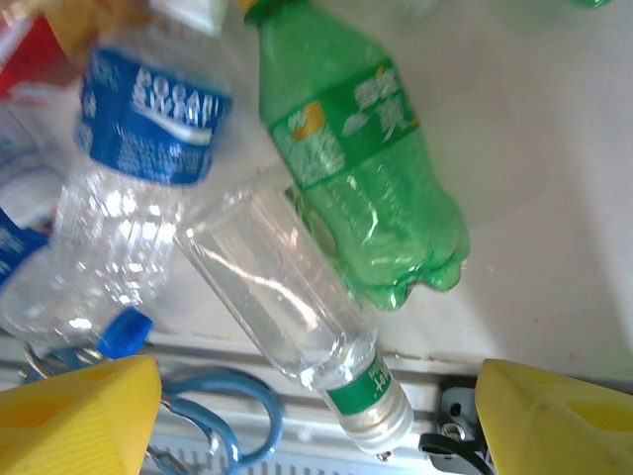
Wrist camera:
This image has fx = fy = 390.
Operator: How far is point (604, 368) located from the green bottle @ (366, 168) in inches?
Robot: approx. 7.8 inches
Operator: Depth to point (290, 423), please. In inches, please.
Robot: approx. 10.7 inches
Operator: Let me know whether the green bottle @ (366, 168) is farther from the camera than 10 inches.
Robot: no
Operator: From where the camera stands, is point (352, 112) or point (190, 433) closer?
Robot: point (352, 112)
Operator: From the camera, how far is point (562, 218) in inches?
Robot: approx. 8.0 inches
